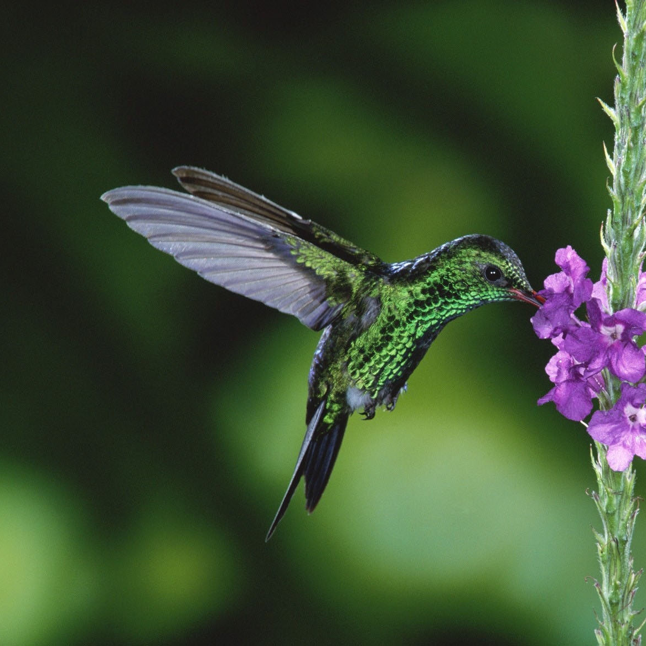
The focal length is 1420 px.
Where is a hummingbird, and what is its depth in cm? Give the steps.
Position in the image: (324, 296)
Edge pixels: (110, 191), (429, 344)
Apparent size = sqrt((429 - 110)^2 + (344 - 191)^2) = 354 px
True size ≈ 7.8 cm
Depth = focal length * true size / apparent size = 1420 * 7.8 / 354 = 31.3 cm
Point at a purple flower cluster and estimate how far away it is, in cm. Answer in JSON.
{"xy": [626, 351], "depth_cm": 26.8}
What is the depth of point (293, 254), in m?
0.313
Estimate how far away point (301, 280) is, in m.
0.318
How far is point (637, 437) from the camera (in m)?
0.271
